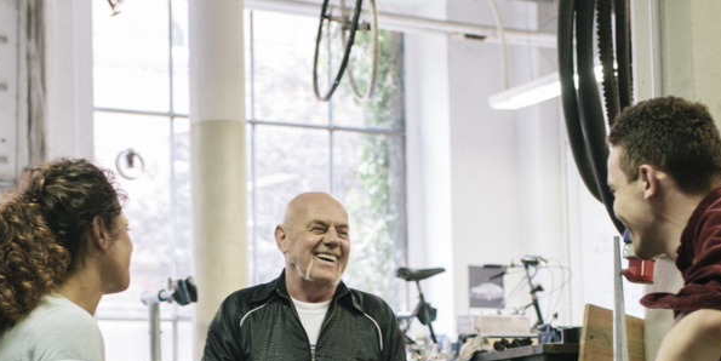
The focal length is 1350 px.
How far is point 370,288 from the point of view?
494 inches

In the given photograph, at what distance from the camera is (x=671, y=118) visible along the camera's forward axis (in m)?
2.47

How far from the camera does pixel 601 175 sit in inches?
158

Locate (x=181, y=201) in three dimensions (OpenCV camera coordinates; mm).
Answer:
(-1613, 190, 12084)

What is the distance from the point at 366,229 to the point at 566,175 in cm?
192

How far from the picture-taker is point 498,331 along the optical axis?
5100 millimetres

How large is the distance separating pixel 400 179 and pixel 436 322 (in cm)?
144

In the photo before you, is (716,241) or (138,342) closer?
(716,241)

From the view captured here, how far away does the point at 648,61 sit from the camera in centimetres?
372

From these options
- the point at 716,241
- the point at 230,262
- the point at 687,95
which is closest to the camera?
the point at 716,241

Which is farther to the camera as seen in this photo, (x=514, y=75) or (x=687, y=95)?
(x=514, y=75)

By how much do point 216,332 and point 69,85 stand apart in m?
7.89

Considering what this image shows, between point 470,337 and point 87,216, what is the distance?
3164 mm

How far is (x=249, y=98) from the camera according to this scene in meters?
12.8

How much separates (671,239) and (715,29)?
4.11 ft

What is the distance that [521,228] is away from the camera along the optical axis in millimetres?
12875

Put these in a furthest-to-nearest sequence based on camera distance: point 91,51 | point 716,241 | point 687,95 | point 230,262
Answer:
point 91,51 → point 230,262 → point 687,95 → point 716,241

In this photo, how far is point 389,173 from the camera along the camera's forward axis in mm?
13109

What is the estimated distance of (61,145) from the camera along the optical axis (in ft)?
36.0

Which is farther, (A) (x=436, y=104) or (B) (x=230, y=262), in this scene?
(A) (x=436, y=104)

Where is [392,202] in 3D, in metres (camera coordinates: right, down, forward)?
(0.30, 0.22, 13.03)

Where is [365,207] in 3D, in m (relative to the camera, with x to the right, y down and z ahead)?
(0.04, 0.26, 12.94)

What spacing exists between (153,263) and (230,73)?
5542 mm
